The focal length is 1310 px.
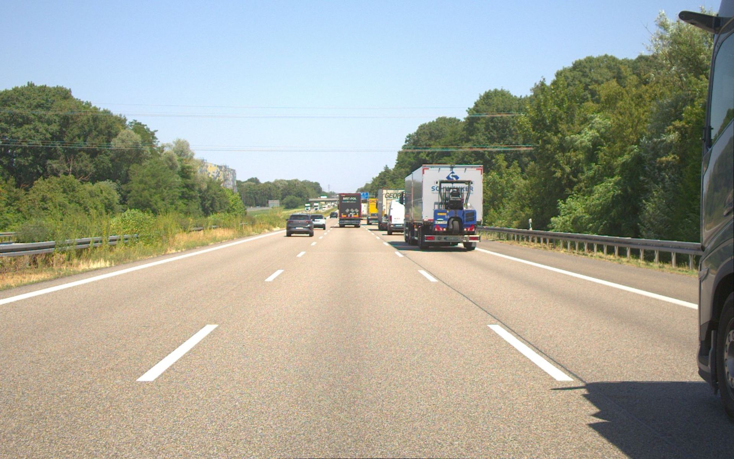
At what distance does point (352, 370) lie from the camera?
1269 centimetres

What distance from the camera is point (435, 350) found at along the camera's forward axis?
48.2 ft

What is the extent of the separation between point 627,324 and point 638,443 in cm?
990

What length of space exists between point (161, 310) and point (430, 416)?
1138 cm

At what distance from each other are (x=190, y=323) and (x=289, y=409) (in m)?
7.87

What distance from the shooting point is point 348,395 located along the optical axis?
36.2ft

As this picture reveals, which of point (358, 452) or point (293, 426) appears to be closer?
point (358, 452)

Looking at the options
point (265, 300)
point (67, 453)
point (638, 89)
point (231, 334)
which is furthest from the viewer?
point (638, 89)

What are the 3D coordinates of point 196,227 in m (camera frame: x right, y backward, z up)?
(-8.29, -64.61, -0.14)

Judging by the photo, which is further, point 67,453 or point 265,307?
point 265,307

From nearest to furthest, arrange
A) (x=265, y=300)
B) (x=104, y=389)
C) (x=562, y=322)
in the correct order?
(x=104, y=389)
(x=562, y=322)
(x=265, y=300)

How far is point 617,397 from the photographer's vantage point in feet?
36.3

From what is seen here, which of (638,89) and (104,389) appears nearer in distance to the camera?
(104,389)

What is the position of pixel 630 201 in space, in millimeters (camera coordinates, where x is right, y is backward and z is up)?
(11070, -54491, 988)

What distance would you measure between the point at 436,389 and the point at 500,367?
184cm

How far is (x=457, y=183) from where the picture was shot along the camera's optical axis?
5397 cm

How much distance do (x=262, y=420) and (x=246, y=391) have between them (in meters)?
1.68

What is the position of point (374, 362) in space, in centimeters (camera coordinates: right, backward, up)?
(10, -1348, -141)

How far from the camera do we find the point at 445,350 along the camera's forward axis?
1476cm

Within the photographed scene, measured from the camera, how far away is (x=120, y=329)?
56.2ft

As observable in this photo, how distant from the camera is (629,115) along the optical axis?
5666cm

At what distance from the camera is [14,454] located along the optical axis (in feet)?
27.4

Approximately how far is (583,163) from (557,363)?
2348 inches
